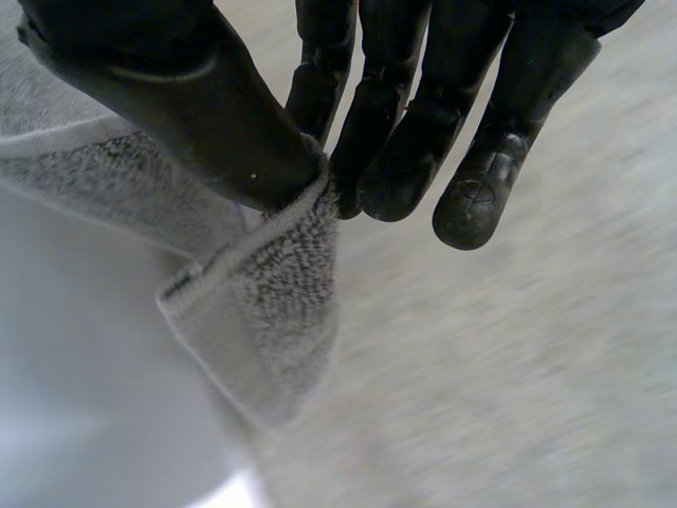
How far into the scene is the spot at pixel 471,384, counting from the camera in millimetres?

About 457 millimeters

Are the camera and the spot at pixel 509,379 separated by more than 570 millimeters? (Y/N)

N

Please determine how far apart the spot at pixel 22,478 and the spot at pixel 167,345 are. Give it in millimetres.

About 220 millimeters

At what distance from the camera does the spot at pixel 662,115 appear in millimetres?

About 456 millimeters

